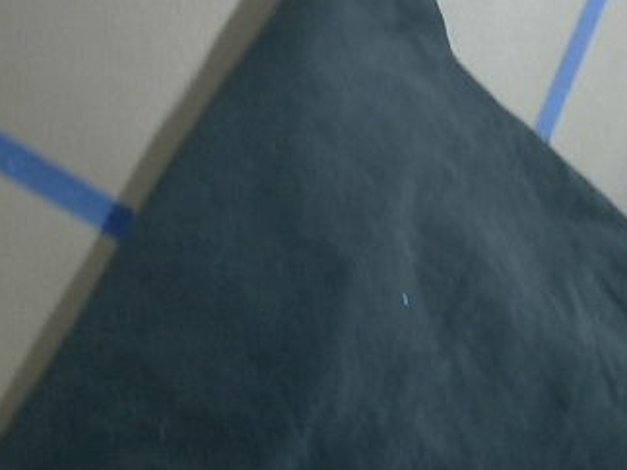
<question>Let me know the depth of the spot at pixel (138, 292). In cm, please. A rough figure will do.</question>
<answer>27 centimeters</answer>
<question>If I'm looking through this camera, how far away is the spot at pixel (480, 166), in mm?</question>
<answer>331 millimeters</answer>
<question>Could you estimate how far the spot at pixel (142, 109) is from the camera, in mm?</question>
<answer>279 millimeters</answer>
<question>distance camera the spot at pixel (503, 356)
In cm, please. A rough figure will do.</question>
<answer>34 centimeters</answer>
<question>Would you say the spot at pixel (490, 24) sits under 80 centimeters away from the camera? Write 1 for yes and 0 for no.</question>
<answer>1</answer>
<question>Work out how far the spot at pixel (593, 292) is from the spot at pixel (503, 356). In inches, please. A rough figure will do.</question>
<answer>2 inches</answer>
